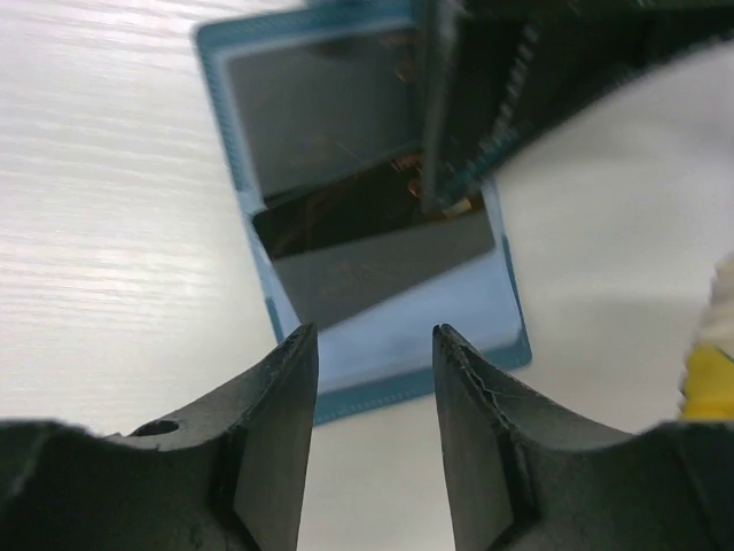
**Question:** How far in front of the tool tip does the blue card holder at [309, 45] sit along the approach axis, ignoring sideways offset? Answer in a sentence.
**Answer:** The forward offset of the blue card holder from the gripper's fingertips along the approach axis is 3.7 in.

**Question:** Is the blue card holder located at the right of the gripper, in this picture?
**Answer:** No.

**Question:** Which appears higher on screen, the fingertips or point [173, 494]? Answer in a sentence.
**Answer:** In the frame, the fingertips appear higher than point [173, 494].

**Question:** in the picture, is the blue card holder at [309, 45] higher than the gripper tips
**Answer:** Yes.

